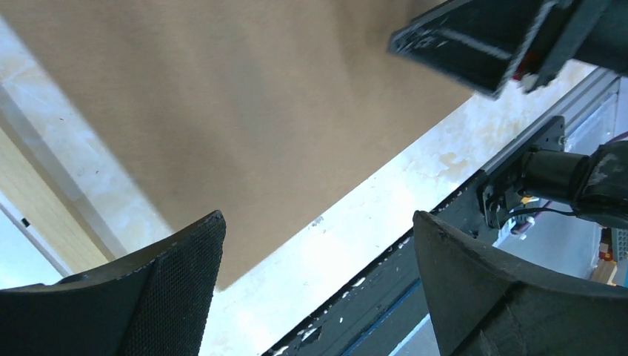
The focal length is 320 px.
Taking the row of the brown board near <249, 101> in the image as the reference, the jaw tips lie below it.
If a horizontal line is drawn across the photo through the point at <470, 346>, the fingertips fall above it.
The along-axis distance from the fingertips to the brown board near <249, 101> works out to 0.088 m.
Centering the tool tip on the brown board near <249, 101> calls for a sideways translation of 0.045 m left.
